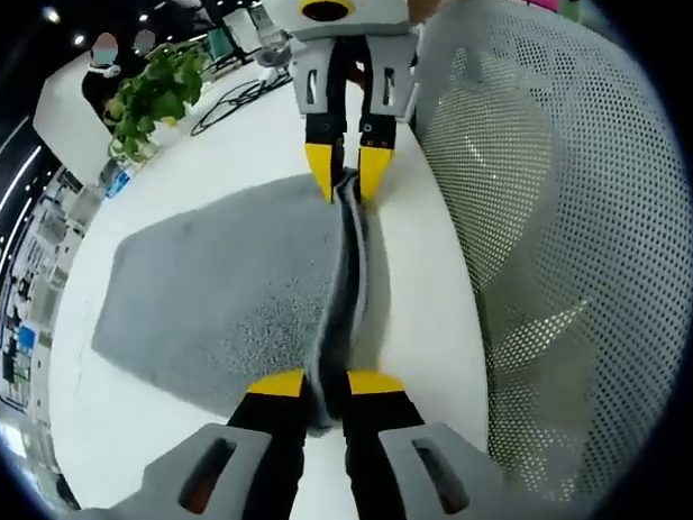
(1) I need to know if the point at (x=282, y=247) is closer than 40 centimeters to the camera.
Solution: Yes.
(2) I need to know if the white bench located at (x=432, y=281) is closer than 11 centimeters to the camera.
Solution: No.
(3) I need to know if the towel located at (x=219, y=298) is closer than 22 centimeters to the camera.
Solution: Yes.
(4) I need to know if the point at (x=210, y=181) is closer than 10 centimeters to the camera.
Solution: No.
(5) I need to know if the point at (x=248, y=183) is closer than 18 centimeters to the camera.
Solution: No.
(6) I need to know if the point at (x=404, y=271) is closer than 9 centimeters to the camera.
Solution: No.
